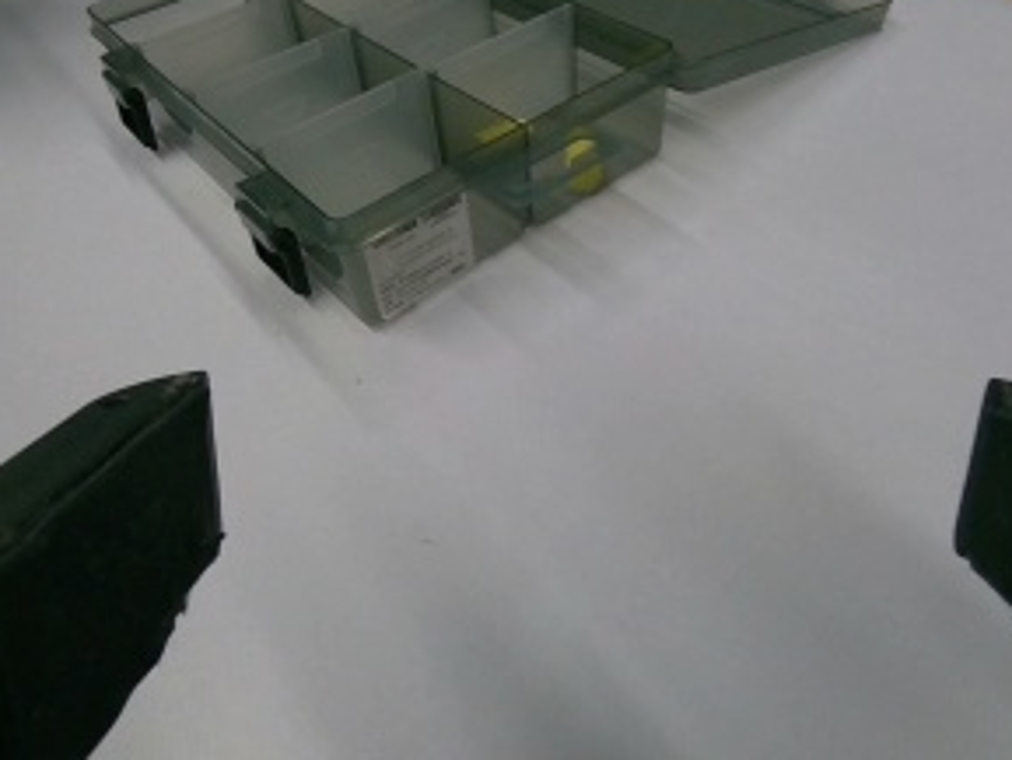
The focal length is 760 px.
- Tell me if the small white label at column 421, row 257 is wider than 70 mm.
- no
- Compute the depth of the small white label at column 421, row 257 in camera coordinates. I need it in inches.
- Close to 8.7 in.
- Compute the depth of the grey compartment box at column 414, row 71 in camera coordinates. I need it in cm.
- Its depth is about 24.3 cm.
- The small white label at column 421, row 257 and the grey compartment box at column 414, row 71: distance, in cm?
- Best guess: 6.6 cm.
